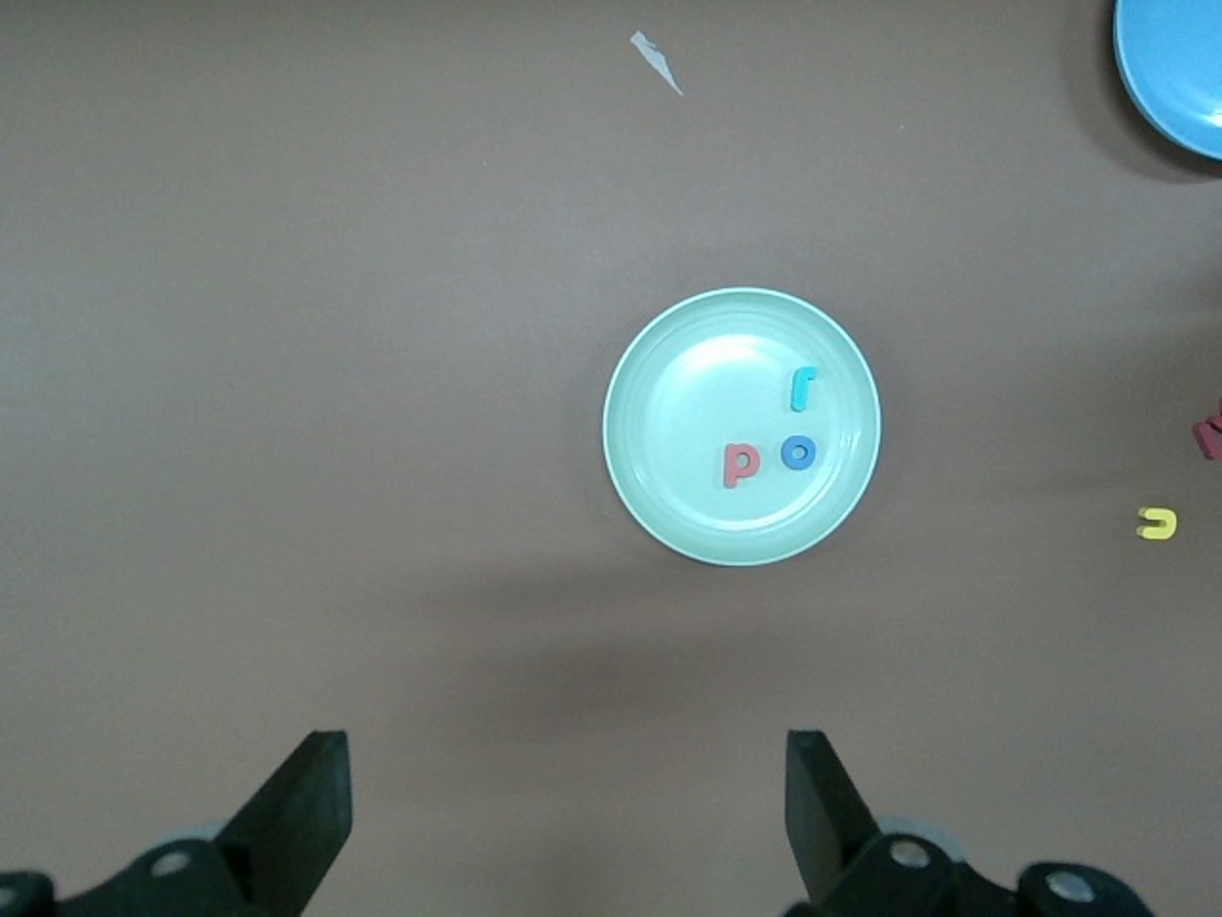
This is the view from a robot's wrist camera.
Tell me the distance from the viewpoint to the blue plate at [739, 415]. (in millimetres)
~545 mm.
In the real world, how wide is the blue plate at [739, 415], in millimetres?
~196 mm.
